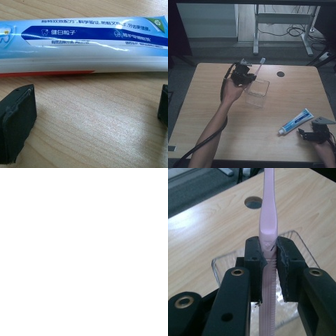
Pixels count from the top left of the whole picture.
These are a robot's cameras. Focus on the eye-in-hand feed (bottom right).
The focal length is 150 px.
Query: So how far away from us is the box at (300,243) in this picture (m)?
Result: Looks like 0.187 m.
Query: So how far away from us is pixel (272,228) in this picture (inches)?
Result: 3.9 in.
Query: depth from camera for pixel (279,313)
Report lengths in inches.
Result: Maybe 9.7 in.
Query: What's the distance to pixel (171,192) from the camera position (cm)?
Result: The depth is 131.3 cm.
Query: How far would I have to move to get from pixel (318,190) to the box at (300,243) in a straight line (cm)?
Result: Best guess: 31.0 cm.
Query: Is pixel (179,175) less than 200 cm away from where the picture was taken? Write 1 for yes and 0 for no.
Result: 1
